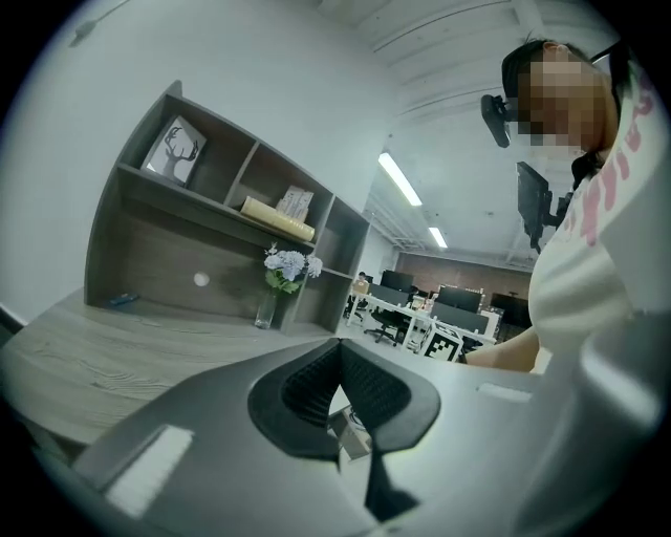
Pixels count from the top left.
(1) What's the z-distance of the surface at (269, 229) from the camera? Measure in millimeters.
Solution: about 431 mm
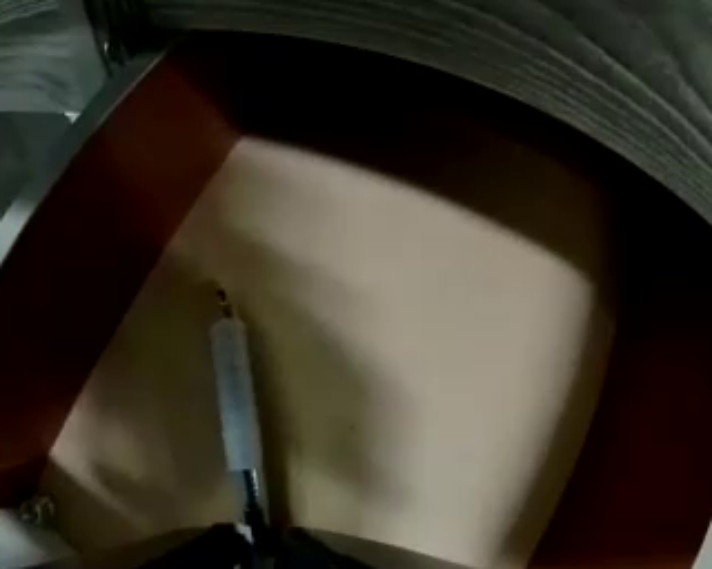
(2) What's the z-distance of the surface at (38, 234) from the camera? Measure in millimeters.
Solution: about 63 mm
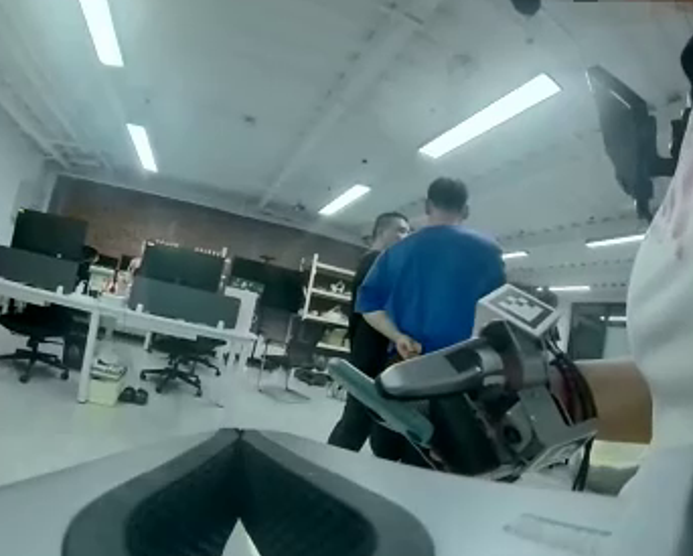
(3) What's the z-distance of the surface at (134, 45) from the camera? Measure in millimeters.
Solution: about 1737 mm
